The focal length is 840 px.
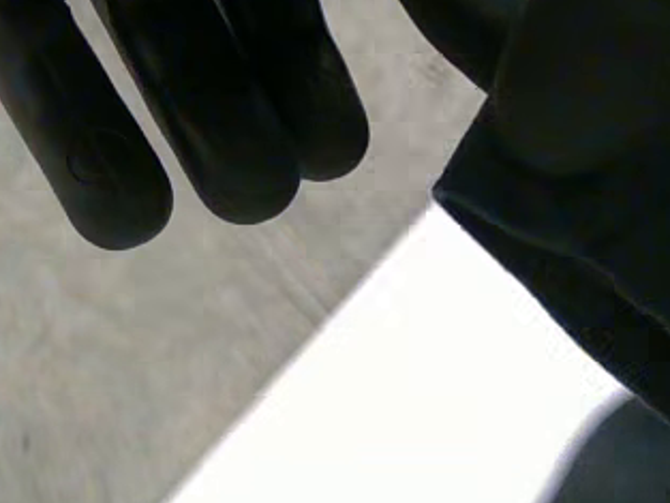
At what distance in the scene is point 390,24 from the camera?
679mm

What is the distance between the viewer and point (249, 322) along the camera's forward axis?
62.8cm

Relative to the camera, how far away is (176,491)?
1.962 ft

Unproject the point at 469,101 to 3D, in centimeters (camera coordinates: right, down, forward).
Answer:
(11.4, -12.7, 70.9)

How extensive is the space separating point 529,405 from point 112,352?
12.80 inches

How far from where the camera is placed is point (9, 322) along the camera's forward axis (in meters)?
0.561

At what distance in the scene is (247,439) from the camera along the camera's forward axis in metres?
0.577

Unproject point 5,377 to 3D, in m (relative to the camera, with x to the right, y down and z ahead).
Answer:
(-0.218, 0.084, 0.559)

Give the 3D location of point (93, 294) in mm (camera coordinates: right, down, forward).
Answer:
(-167, 29, 583)

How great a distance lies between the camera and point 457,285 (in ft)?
1.708

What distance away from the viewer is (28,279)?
56.5cm

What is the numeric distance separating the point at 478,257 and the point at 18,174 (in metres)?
0.310

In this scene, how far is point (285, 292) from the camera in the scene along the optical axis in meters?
0.640

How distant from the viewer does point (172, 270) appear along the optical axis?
1.985 ft
